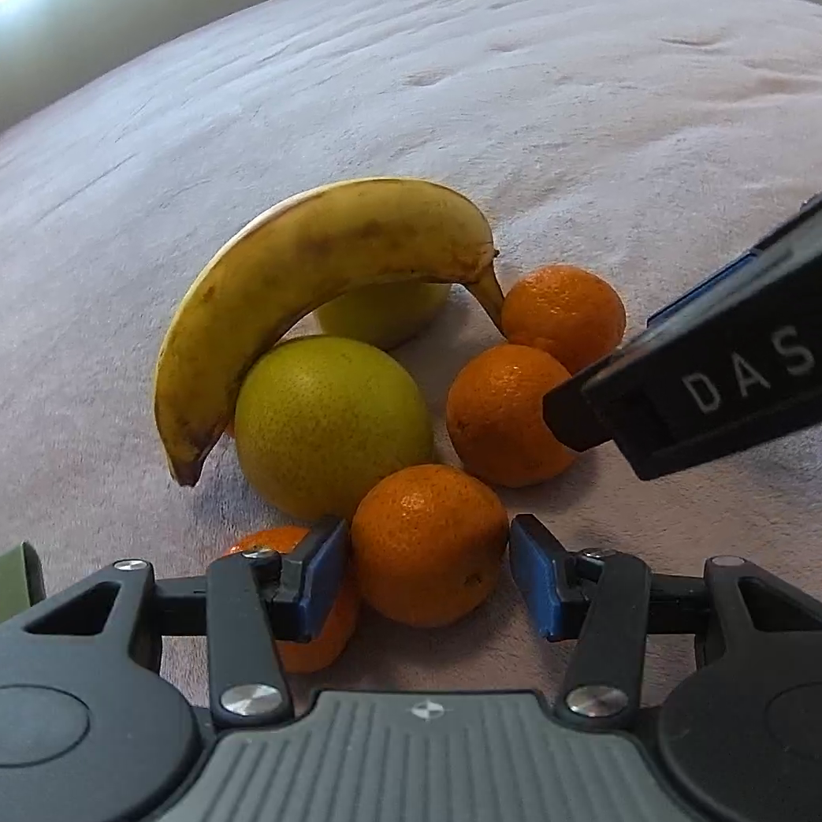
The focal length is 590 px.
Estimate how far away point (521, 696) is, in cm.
6.3
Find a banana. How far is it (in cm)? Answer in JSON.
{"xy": [337, 238], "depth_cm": 18.5}
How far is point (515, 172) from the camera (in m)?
0.326
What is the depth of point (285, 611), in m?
0.100
